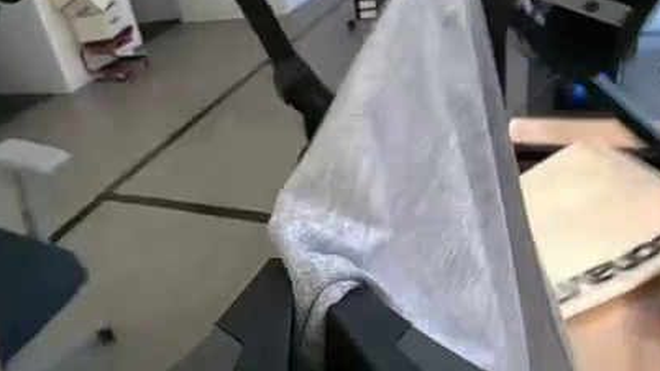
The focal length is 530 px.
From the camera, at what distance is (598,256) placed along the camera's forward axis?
1.936 feet

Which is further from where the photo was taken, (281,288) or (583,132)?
(583,132)

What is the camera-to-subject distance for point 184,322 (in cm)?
176.0

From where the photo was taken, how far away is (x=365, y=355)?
0.222 feet

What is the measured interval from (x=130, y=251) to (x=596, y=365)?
198.9cm

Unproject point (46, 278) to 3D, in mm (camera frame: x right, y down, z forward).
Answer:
(-711, 234, 1258)

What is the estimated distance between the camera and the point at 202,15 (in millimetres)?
5019

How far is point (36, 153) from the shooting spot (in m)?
1.280

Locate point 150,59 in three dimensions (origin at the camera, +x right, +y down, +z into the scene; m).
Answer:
(-1.587, -1.109, 4.577)

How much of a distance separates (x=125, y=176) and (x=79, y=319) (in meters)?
1.111

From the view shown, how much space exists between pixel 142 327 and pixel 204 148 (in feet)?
4.428

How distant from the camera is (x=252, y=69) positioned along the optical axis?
12.828ft

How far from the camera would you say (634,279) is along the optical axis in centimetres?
55.9

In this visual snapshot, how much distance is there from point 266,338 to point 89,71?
473.5 centimetres

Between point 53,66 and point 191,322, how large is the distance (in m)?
3.155

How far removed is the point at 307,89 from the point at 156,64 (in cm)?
395.4

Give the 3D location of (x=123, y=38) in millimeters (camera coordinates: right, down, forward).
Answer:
(-1758, -1256, 4396)

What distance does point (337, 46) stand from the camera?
3.817 meters

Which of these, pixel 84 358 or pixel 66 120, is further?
pixel 66 120

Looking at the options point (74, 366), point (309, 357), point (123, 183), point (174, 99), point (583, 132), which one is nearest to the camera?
point (309, 357)

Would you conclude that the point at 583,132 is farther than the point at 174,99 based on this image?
No

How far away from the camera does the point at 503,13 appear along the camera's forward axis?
27.6 centimetres

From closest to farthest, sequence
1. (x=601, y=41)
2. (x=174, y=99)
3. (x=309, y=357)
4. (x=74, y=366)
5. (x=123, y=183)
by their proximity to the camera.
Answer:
(x=309, y=357), (x=601, y=41), (x=74, y=366), (x=123, y=183), (x=174, y=99)
